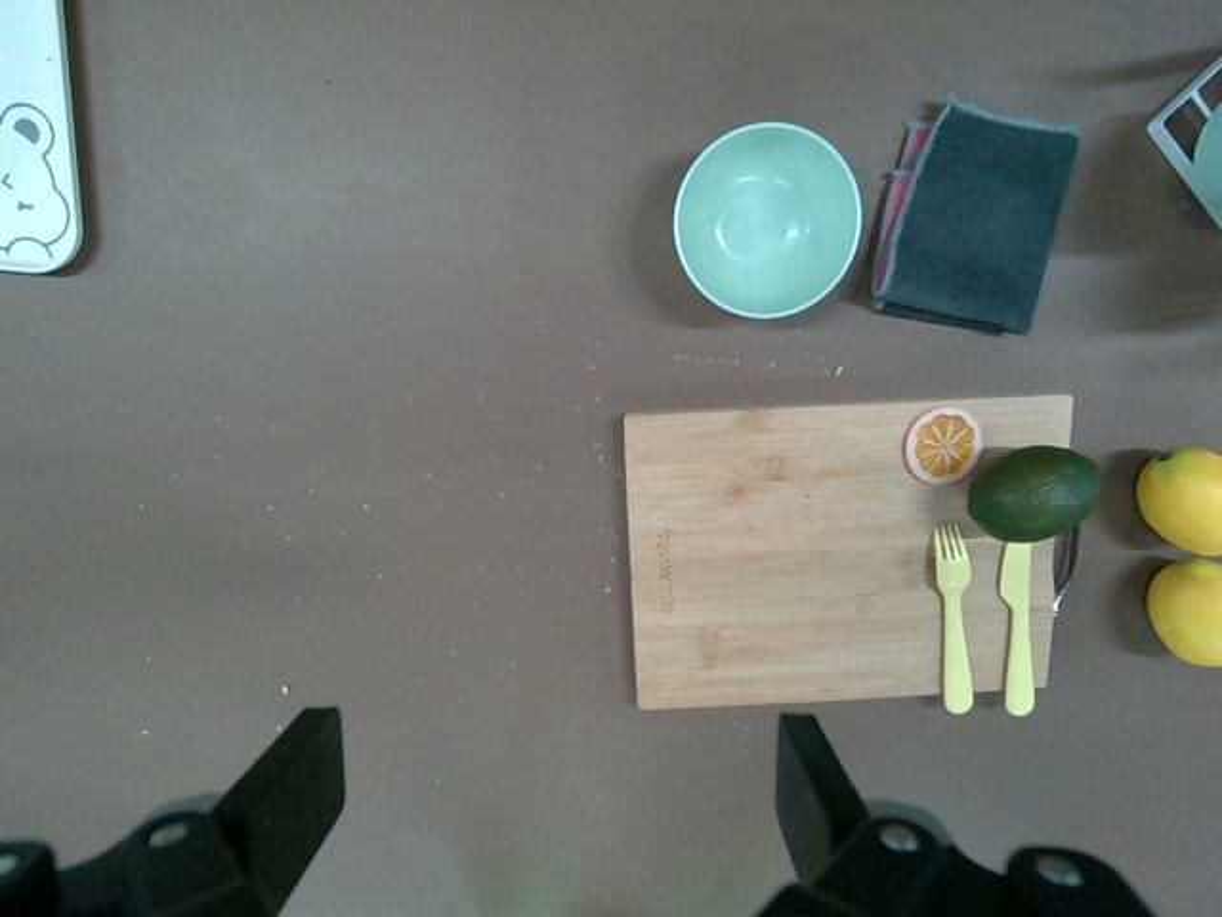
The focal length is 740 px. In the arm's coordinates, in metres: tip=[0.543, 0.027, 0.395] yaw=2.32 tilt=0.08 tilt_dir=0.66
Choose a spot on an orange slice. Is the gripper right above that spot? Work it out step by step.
Orange slice: at (944, 440)
Where the gripper would land: (599, 437)
Offset right in the image ≈ 0.248 m
Offset up in the image ≈ -0.003 m
Image right, in the arm's axes = (cos(yaw), sin(yaw)) = (cos(2.32), sin(2.32)) = (-0.681, 0.732)
Image up, in the arm's axes = (-sin(yaw), cos(yaw)) = (-0.732, -0.681)
Move = offset right × image right + offset up × image up = 0.248 × (-0.681, 0.732) + (-0.003) × (-0.732, -0.681) = (-0.167, 0.184) m
New position = tip + move = (0.543, 0.027) + (-0.167, 0.184) = (0.376, 0.211) m
Length of the move = √((-0.167)² + 0.184²) = 0.248 m
Lined up (within 0.02 m)? 0.248 ≥ 0.02, so no
